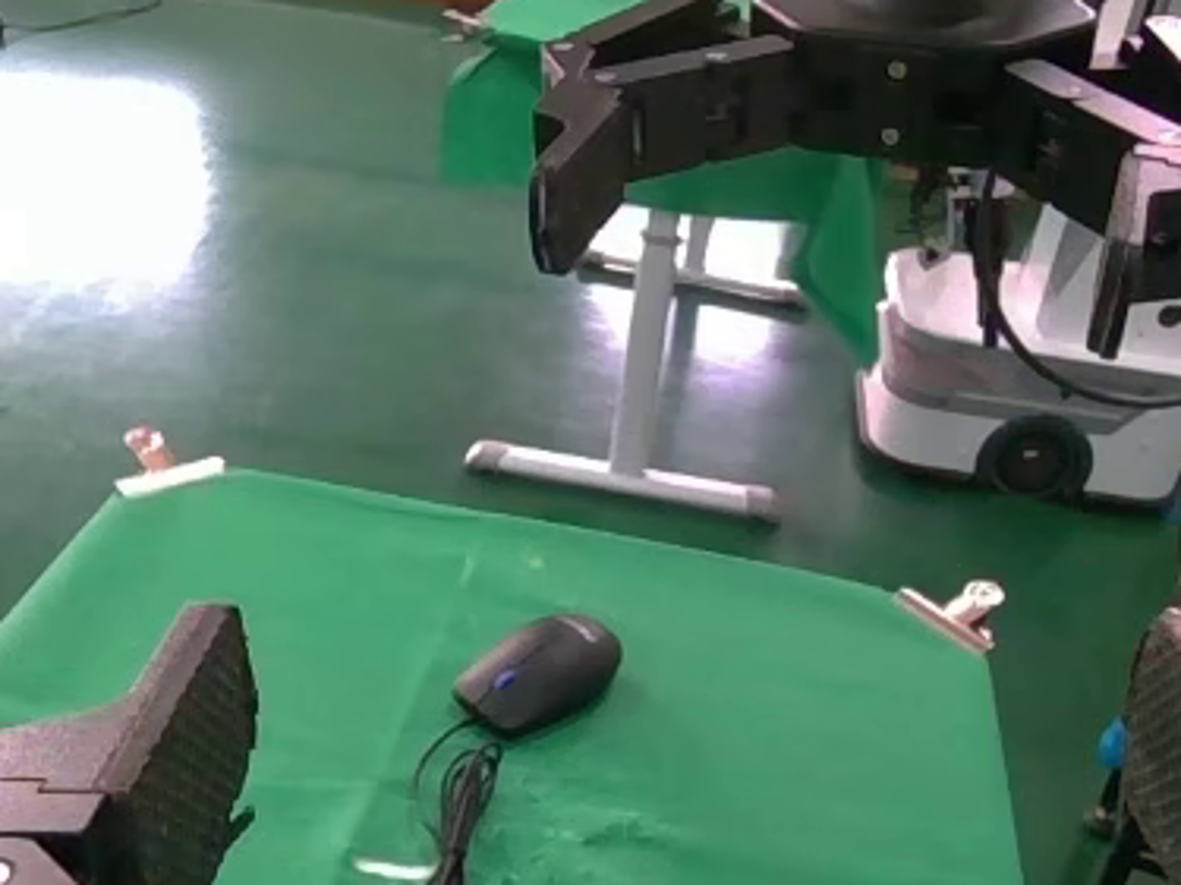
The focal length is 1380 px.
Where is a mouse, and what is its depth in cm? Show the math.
Location: (543, 669)
Endpoints: (514, 631), (566, 717)
Span in the image = sqrt((566 - 514)^2 + (717 - 631)^2) = 100 px
True span: about 5.6 cm
Depth = focal length * true span / span in the image = 1380 * 5.6 / 100 = 77.3 cm
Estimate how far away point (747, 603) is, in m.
0.872
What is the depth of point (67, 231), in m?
2.760
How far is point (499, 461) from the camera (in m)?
2.179
